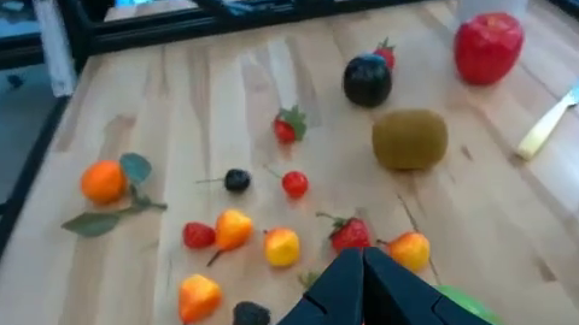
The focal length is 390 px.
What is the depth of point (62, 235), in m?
0.360
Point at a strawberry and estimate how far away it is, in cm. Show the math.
Position in the image: (291, 118)
Edge pixels: (285, 108), (294, 141)
Apparent size = √((294 - 285)² + (141 - 108)²) = 34 px
True size ≈ 3.5 cm
Depth = focal length × true size / apparent size = 390 × 3.5 / 34 = 40.1 cm
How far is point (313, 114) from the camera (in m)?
0.457
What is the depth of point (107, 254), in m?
0.342
